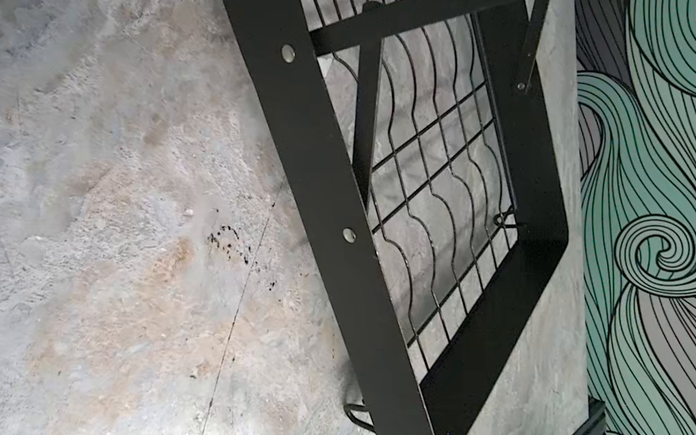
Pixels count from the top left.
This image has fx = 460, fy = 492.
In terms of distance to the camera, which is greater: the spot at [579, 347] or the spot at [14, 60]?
spot at [579, 347]
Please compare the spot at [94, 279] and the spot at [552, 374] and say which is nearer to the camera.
spot at [94, 279]
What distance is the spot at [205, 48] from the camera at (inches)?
9.8
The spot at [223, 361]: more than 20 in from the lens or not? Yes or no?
No.
